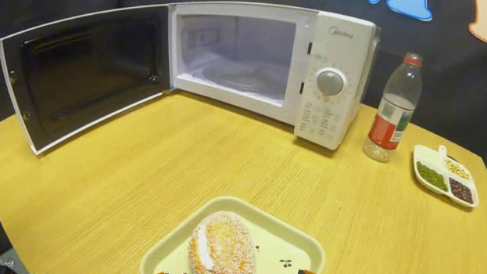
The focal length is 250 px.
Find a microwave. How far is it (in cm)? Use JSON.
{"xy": [333, 55], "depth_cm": 28.6}
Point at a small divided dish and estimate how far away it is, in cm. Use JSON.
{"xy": [445, 176], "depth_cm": 34.5}
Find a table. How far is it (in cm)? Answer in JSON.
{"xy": [108, 200], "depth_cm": 28.7}
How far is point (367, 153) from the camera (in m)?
0.408
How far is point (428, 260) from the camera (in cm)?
23.3
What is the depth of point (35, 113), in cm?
28.8
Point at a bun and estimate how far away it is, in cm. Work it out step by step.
Position in the image: (223, 260)
Opposite edges: (189, 261), (256, 261)
Span in the image = 256 − 189 = 67 px
Real span ≈ 5.7 cm
Depth = focal length × real span ÷ span in the image = 250 × 5.7 ÷ 67 = 21.3 cm
